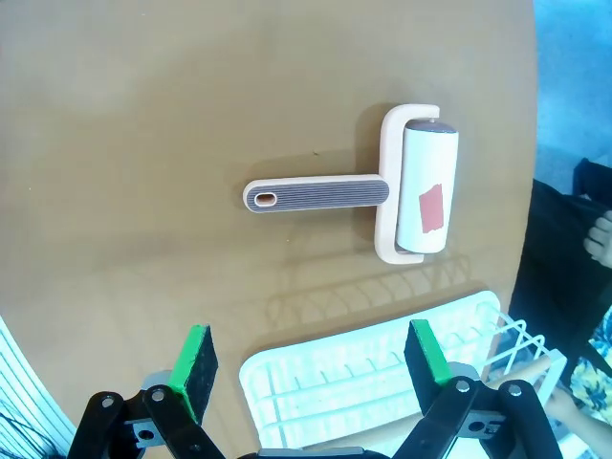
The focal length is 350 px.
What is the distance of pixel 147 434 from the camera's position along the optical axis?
3.58 inches

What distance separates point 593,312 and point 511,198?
364 millimetres

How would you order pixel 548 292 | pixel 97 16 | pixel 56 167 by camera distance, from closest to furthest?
pixel 97 16 → pixel 56 167 → pixel 548 292

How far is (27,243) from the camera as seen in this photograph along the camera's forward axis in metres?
0.235

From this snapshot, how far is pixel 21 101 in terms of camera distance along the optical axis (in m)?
0.191

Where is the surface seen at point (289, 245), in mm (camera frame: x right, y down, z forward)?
(-13, 8, 294)

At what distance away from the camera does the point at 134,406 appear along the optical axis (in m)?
0.091

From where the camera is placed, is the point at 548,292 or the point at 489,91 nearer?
the point at 489,91

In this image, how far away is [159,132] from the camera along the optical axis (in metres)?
0.233

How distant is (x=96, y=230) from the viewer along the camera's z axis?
24.9 centimetres

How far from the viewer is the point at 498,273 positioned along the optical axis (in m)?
0.373

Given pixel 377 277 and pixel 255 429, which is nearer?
pixel 377 277

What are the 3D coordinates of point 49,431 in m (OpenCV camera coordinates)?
(-0.461, 0.354, 0.427)

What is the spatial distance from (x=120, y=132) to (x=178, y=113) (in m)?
0.047

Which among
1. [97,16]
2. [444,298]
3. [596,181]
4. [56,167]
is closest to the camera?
[97,16]

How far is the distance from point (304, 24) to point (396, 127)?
0.105 meters

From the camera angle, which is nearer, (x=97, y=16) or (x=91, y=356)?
(x=97, y=16)

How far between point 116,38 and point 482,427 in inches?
11.78

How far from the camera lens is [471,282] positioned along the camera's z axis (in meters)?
0.367

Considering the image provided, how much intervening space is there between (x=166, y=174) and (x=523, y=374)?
362 mm

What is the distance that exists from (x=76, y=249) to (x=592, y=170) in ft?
6.836

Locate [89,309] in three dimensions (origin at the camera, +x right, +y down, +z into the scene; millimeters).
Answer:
(-199, 68, 273)

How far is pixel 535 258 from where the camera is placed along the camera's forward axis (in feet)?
1.993
